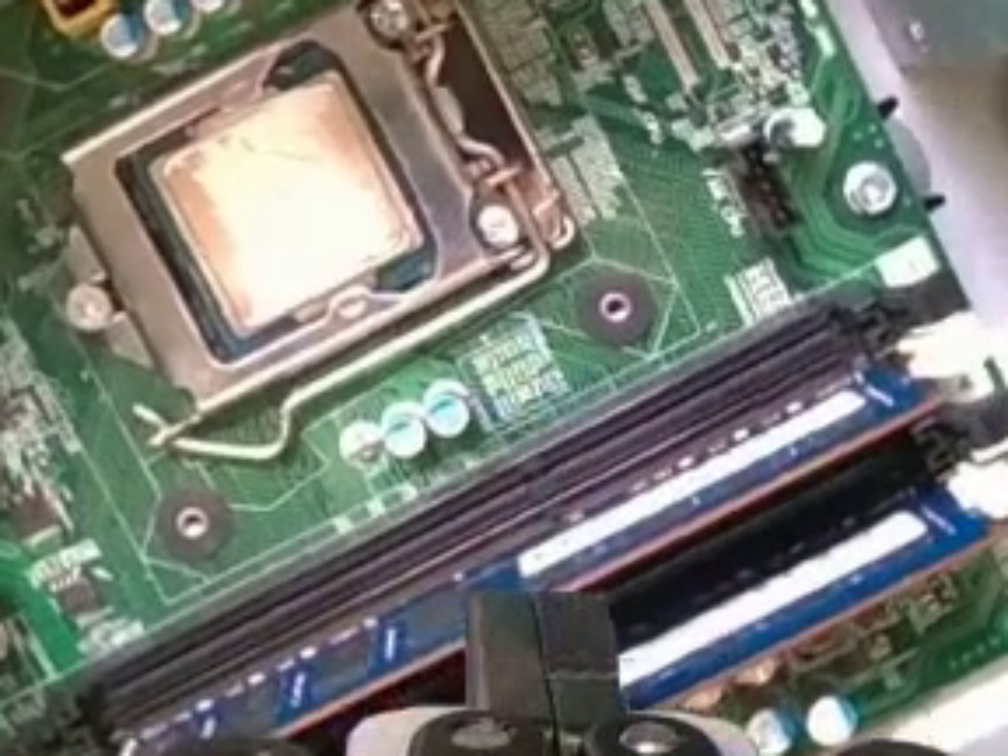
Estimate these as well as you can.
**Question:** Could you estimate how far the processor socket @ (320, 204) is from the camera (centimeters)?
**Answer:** 21.0 cm

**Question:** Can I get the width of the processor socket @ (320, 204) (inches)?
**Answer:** 2.0 in

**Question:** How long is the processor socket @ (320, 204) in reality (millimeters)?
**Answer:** 74 mm

